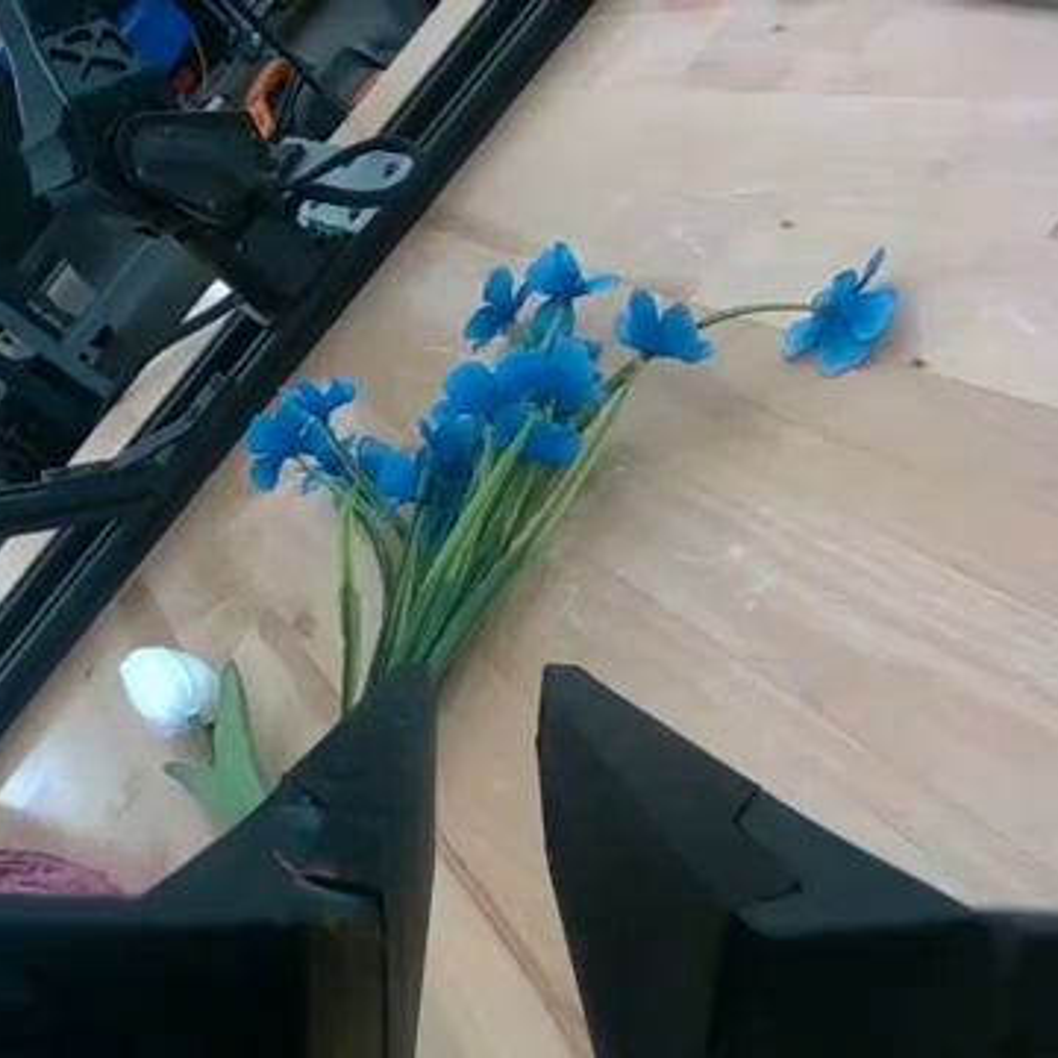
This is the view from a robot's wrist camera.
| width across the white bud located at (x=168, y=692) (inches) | 1.4 |
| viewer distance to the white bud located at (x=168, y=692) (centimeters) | 37.2 |
